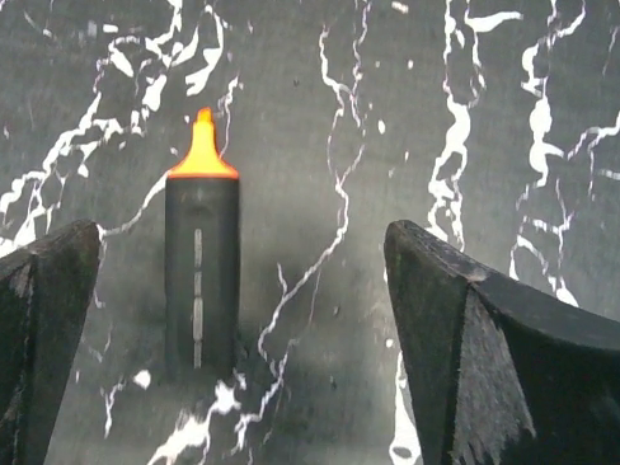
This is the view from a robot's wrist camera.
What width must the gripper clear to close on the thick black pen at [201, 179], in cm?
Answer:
Somewhere near 3 centimeters.
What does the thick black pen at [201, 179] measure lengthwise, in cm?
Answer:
I'd guess 10 centimeters.
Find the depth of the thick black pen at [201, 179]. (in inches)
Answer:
I'd say 8 inches.
